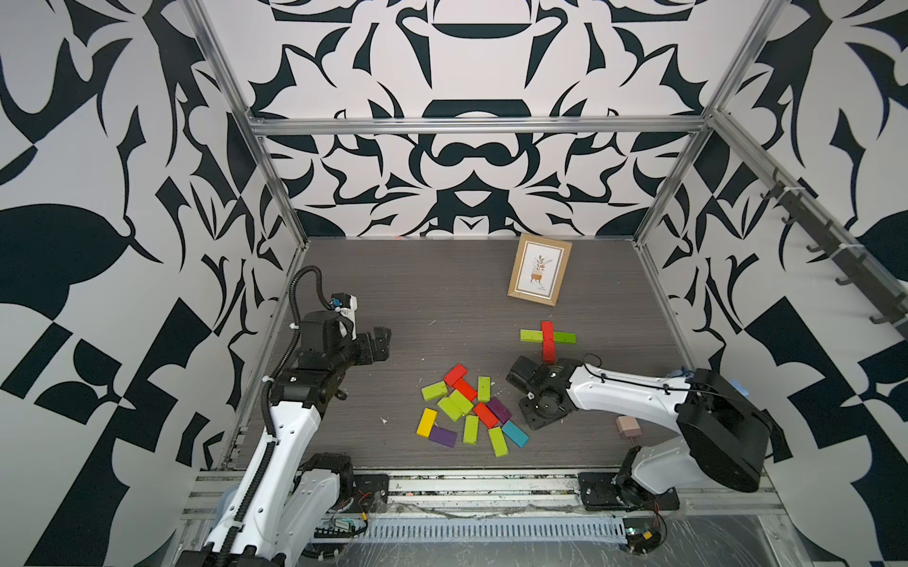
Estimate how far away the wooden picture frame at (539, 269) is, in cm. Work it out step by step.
Actual span ≈ 19.3 cm
Edge pixels: (532, 301), (546, 237)
Span in the image = √((546 - 532)² + (301 - 237)²) = 66 px
Focal length ≈ 360 px
Depth = focal length · actual span / span in the image = 360 · 19.3 / 66 = 105.3 cm
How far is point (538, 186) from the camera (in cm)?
112.1
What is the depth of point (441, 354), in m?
0.960
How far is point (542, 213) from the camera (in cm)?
119.2
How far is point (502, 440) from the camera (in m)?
0.816
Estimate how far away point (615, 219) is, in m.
1.215
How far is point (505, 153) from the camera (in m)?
1.027
